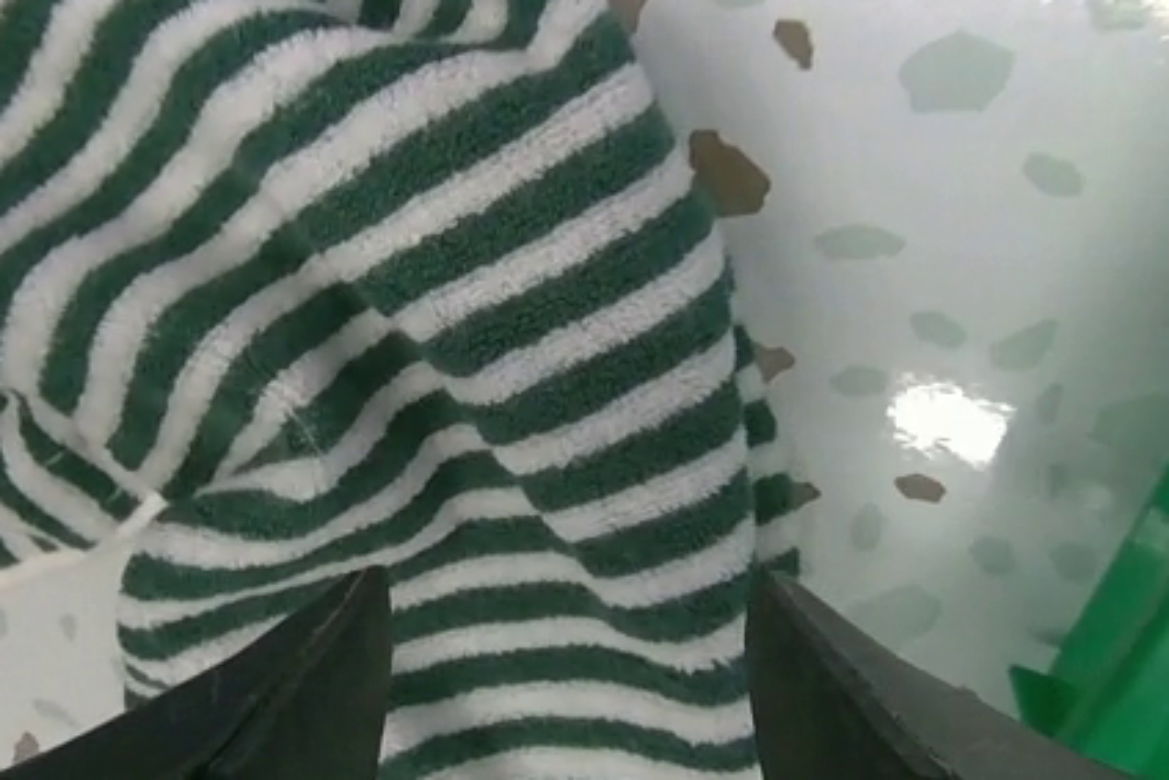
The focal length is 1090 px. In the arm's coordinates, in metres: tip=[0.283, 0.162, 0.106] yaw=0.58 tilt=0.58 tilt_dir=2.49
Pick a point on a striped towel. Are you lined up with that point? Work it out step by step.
Striped towel: pixel (172, 172)
Spot straight below the gripper: (630, 472)
Gap right in the picture ≈ -0.091 m
Gap up in the picture ≈ 0.050 m
Picture right, in the arm's axes = (cos(yaw), sin(yaw)) = (cos(0.58), sin(0.58)) = (0.836, 0.548)
Picture up, in the arm's axes = (-sin(yaw), cos(yaw)) = (-0.548, 0.836)
Move = gap right × picture right + gap up × picture up = -0.091 × (0.836, 0.548) + 0.050 × (-0.548, 0.836) = (-0.103, -0.008) m
New position = tip + move = (0.283, 0.162) + (-0.103, -0.008) = (0.180, 0.154) m
Distance to move = √((-0.103)² + (-0.008)²) = 0.103 m
Lined up (within 0.02 m)? 0.103 ≥ 0.02, so no
